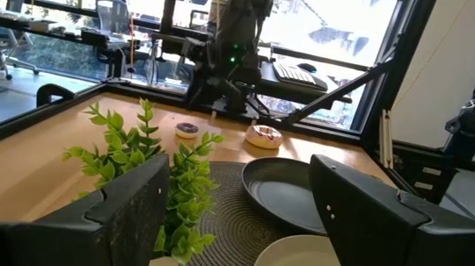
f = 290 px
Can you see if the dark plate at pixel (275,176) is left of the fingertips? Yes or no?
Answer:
No
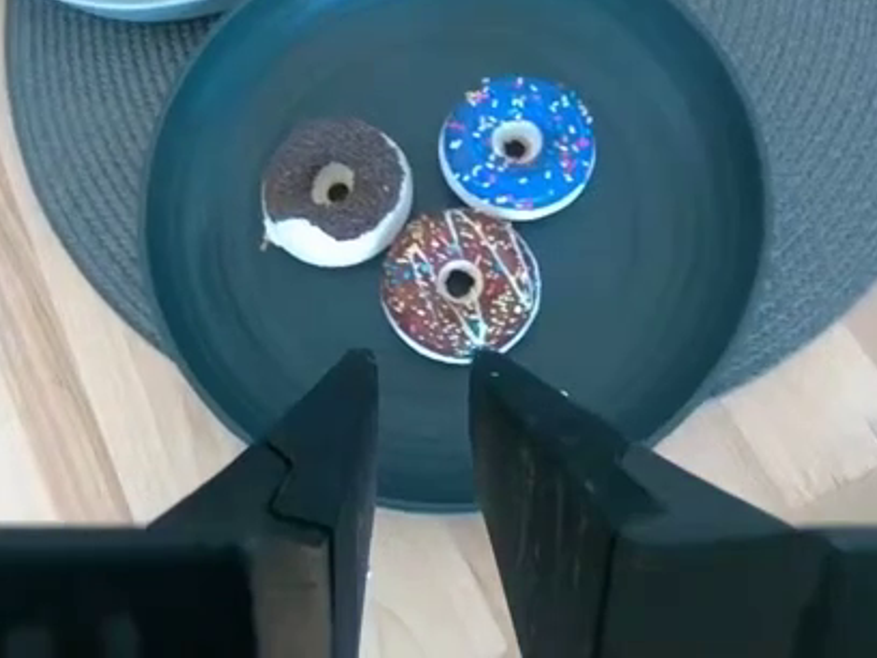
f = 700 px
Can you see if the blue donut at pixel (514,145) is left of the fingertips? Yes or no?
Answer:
No
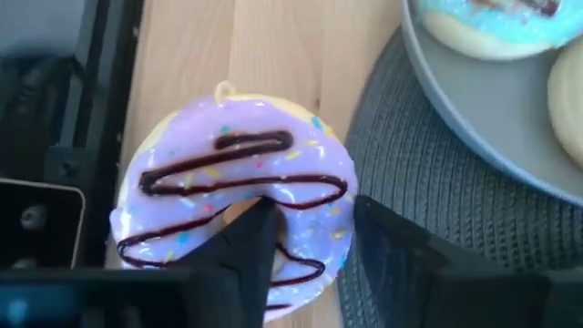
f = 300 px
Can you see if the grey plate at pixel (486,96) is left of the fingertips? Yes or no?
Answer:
No
